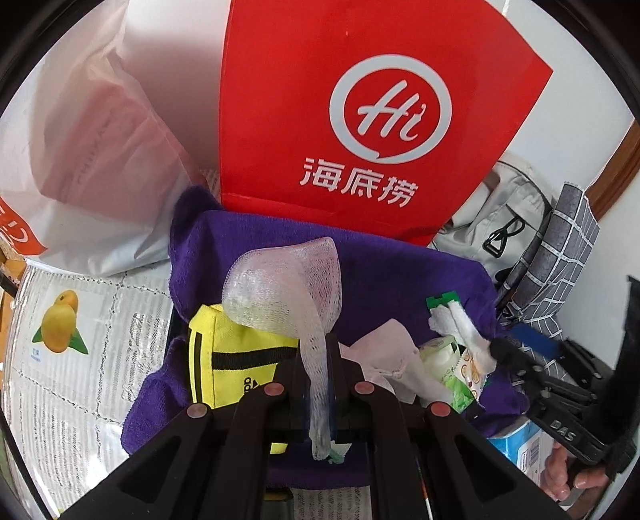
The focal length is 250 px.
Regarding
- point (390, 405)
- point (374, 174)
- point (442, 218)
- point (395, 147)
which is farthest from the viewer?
point (442, 218)

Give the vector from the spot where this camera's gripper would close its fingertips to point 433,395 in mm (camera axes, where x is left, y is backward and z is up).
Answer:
(-89, -25, -54)

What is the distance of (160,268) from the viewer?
19.5 centimetres

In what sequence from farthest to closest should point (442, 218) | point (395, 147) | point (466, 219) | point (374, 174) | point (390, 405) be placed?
point (466, 219), point (442, 218), point (374, 174), point (395, 147), point (390, 405)

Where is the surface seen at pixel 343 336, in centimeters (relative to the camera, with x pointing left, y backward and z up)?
(-2.4, -20.9, -5.1)

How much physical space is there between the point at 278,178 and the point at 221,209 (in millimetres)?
62

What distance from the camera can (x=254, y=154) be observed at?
0.160m

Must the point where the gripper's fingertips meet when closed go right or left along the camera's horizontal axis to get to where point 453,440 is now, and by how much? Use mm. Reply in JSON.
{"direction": "right", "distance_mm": 38}

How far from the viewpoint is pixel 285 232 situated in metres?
0.213

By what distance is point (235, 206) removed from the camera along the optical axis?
205mm

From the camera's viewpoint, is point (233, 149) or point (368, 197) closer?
point (233, 149)

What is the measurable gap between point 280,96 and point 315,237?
127 mm

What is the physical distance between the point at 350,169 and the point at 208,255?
0.436 ft

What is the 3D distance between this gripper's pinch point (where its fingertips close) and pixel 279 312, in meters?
0.025

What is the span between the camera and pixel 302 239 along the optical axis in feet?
0.713

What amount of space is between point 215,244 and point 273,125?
111 millimetres

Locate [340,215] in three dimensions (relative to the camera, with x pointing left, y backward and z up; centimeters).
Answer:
(-2.2, -21.3, 5.5)

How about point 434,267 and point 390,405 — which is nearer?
point 390,405

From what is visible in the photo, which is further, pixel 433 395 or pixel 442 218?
pixel 442 218

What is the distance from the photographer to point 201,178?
0.636ft

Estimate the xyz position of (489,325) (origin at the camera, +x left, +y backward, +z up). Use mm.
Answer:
(-203, -232, -55)

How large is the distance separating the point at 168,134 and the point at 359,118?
144mm

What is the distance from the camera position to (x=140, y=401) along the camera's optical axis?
4.39 inches

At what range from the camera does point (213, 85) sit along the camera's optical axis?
179mm

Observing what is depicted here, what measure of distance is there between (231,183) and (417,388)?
8.53 inches

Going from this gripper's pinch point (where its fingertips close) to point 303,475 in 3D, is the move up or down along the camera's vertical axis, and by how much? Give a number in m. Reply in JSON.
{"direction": "down", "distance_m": 0.093}

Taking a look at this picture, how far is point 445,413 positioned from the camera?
0.061 metres
